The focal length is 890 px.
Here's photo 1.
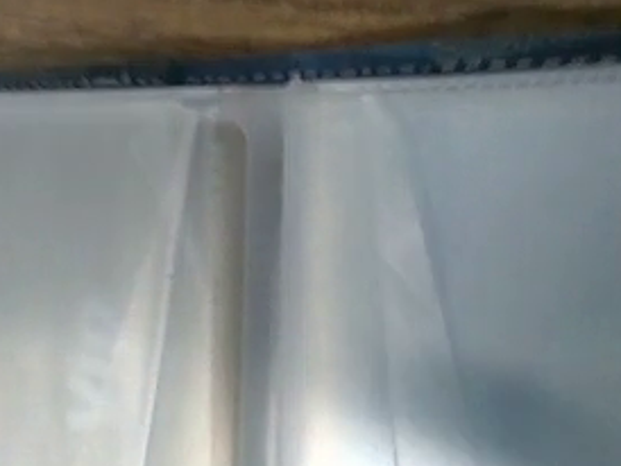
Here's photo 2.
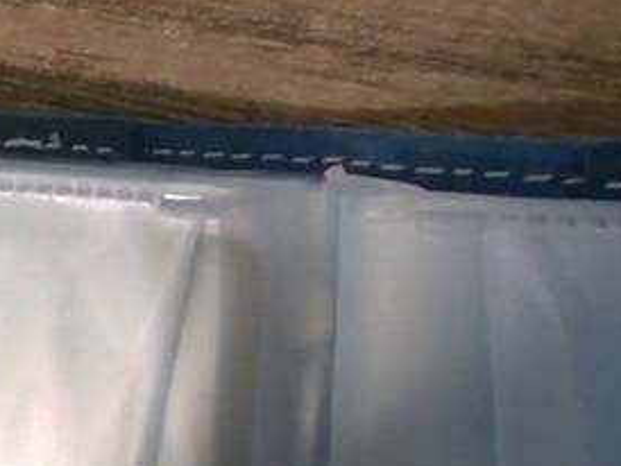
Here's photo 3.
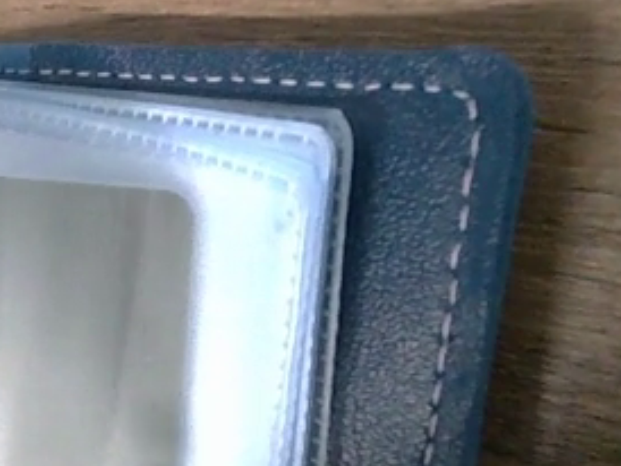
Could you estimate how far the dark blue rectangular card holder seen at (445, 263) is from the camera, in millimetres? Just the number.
81

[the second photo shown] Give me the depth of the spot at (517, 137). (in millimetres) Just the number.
81

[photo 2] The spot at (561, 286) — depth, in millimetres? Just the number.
72

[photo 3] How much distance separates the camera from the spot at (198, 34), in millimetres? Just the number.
101

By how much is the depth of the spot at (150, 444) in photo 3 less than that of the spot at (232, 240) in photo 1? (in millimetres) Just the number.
39

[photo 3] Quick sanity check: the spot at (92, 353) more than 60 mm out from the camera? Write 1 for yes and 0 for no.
1

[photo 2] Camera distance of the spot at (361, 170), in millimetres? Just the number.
81

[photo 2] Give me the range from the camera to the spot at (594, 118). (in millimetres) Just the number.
79

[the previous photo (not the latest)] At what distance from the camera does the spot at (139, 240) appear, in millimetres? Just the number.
82

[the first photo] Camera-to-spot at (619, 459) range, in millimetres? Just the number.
106

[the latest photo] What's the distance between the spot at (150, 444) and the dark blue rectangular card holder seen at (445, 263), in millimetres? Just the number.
36

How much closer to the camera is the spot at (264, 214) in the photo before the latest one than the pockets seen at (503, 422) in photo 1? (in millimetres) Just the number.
34

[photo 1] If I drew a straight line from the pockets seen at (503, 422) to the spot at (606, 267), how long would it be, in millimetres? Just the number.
23

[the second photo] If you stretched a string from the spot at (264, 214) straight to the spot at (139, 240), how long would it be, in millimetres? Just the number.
12

